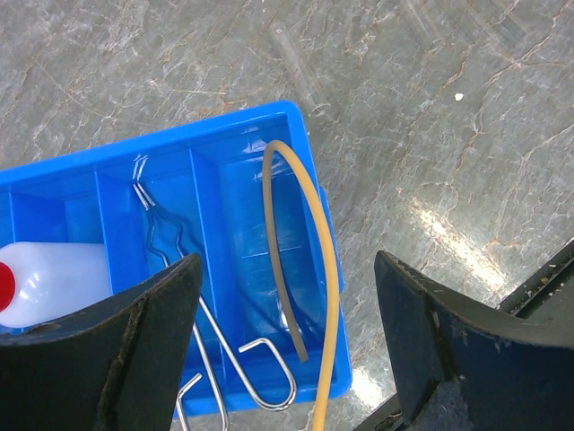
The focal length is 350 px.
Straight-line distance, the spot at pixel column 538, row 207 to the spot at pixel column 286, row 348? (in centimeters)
roughly 24.3 cm
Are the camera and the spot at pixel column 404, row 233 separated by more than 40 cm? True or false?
false
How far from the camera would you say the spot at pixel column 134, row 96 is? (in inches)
14.0 in from the camera.
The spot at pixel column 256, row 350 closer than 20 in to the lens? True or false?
true
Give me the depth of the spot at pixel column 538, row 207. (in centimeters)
29.0 cm or so.
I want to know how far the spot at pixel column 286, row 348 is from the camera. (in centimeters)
I'd estimate 30.4 cm.
